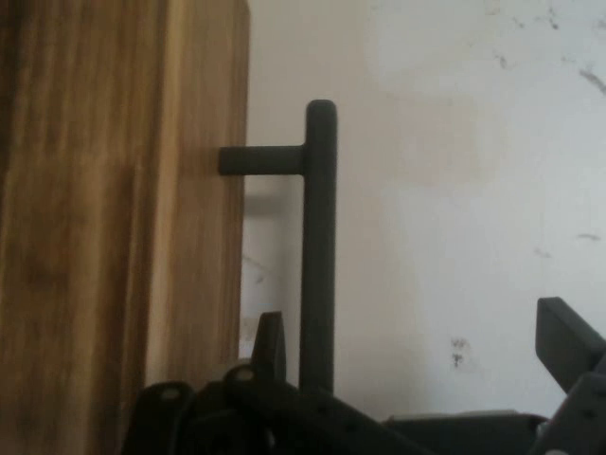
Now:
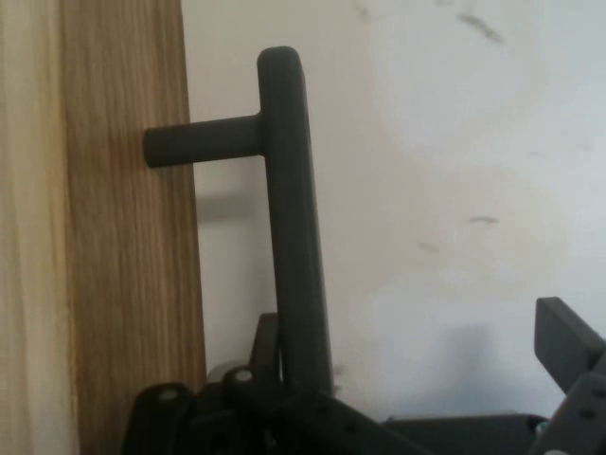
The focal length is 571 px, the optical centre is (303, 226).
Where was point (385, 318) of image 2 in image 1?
[505, 303]
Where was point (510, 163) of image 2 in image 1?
out of view
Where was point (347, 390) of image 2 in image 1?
[469, 356]
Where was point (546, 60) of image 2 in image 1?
out of view
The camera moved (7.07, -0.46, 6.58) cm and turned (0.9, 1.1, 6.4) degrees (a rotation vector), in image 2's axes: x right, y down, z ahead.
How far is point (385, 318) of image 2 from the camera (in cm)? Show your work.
Match in image 1: (505, 303)
Lens distortion: small
Corrected for the turn = (505, 303) rotated by (-0.9, -1.1, -6.4) degrees = (501, 289)
Disparity in x = 501 - 385 = 116 px
Pixels from centre = 501 - 303 = 198 px
Depth = (focal length · move right - pixels from centre · move ahead) / disparity = (571 · 7.07 - 198 · 6.58) / 116 = (4036.97 - 1302.84) / 116 = 2734.13 / 116 = 23.6 cm
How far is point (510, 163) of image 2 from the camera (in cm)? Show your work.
Match in image 1: out of view, so can't triangulate
Depth by eye ≈ 24.4 cm
